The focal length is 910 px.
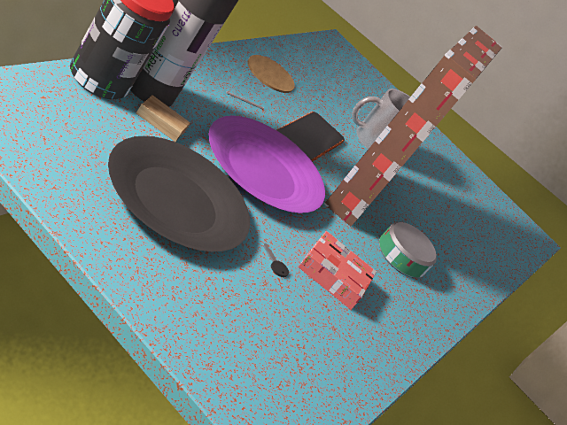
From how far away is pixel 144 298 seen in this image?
3.225 ft

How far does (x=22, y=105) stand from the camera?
1.103 metres

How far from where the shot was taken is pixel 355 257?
122.4cm

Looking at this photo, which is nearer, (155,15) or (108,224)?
(108,224)

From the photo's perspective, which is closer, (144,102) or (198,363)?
(198,363)

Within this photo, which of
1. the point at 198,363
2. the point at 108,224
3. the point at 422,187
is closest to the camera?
the point at 198,363

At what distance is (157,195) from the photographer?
1.118m

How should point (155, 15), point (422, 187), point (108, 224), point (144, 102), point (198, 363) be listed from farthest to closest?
point (422, 187)
point (144, 102)
point (155, 15)
point (108, 224)
point (198, 363)

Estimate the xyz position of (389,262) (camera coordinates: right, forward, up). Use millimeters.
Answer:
(153, 1309, -72)

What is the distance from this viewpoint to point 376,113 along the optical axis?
1521 millimetres

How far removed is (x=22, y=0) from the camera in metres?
1.585

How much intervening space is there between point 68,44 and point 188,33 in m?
0.670

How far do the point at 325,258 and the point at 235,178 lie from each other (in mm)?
163

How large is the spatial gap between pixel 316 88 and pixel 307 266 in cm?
51.2

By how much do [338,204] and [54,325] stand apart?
2.987 feet

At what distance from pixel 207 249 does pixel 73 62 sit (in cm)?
32.7

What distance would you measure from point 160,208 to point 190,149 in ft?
0.430

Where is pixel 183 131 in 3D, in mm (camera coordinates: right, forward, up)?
(-135, 1241, 110)

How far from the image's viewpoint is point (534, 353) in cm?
279.0

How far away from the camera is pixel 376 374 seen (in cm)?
111.3

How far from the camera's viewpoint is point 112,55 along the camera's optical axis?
3.808 ft

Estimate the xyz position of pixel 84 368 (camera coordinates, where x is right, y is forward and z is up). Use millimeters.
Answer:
(-422, 1939, -332)
